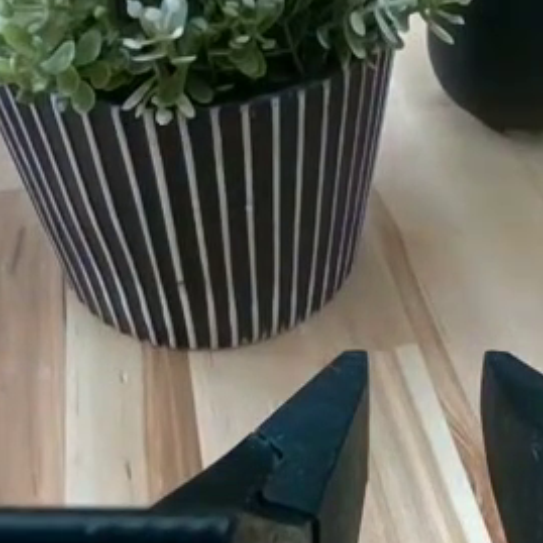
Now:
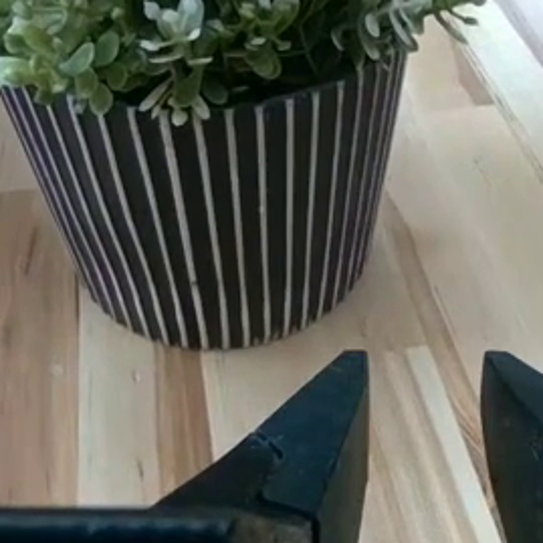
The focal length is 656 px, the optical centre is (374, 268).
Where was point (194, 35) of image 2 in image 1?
[178, 33]
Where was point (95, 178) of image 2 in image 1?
[80, 178]
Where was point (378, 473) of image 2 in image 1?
[371, 472]
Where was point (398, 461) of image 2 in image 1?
[387, 459]
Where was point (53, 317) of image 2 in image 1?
[40, 319]
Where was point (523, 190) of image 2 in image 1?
[512, 189]
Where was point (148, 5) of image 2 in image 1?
[131, 3]
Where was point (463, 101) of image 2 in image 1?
[448, 100]
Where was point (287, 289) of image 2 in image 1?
[275, 288]
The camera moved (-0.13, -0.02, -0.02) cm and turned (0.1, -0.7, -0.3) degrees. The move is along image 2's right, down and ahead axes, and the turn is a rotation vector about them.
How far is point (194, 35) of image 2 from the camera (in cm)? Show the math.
Same point in image 1: (178, 33)
Lens distortion: small
Corrected for the turn = (178, 33) rotated by (-0.1, 0.7, 0.3) degrees = (188, 34)
Parallax in x = 188 - 194 = -6 px, too small to triangulate
Depth by eye ≈ 13.6 cm
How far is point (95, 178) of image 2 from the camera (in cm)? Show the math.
Same point in image 1: (80, 178)
Lens distortion: small
Corrected for the turn = (80, 178) rotated by (-0.1, 0.7, 0.3) degrees = (90, 178)
Parallax in x = 90 - 95 = -5 px, too small to triangulate
Depth by eye ≈ 18.4 cm
